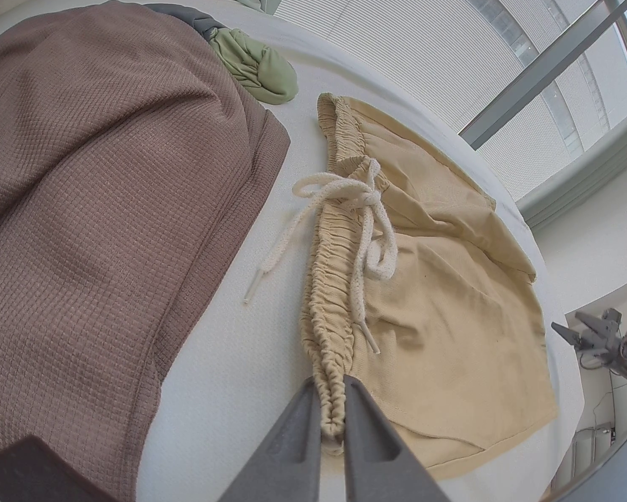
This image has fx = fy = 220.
**Question:** Between point 347,361 and point 206,298, what's the distance (centimetres)? Just the number.
**Answer:** 7.0

**Question:** Point 324,198 and point 206,274: which is further from the camera?
**Answer:** point 324,198

**Question:** Give the depth of point 206,298 relative to the camera. (Unit: centimetres) Just the number.
**Answer:** 9.5

**Question:** For the log: distance between point 501,373 and point 409,289 (centimetres)? Just the number.
**Answer:** 16.2

**Question:** Does the gap between the lens and point 347,361 exceed 11 centimetres? True or false?
**Answer:** False.

**Question:** how far away is point 501,373 from the camera in this shot
(Unit: centimetres) Just the number.
**Answer:** 15.5

**Question:** From this vantage point, how far off is point 409,289 (centimetres)? Just the number.
**Answer:** 13.6

